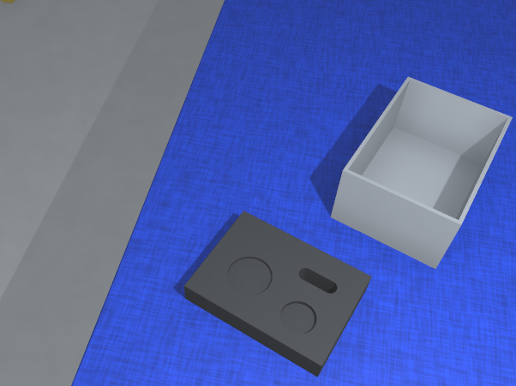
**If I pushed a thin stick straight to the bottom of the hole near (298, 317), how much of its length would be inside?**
5 mm

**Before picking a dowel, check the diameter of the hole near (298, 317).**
33 mm

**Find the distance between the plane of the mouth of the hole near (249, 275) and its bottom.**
3 mm

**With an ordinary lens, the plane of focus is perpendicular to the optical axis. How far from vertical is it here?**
51 degrees

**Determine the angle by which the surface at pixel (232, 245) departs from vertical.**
90 degrees

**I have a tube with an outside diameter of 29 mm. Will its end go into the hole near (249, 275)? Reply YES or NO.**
YES

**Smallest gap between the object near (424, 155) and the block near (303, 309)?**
61 mm

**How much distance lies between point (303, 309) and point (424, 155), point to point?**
271 mm

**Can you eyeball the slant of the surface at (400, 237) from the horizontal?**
90 degrees

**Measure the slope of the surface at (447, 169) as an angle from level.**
0 degrees

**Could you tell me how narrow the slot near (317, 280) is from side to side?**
14 mm

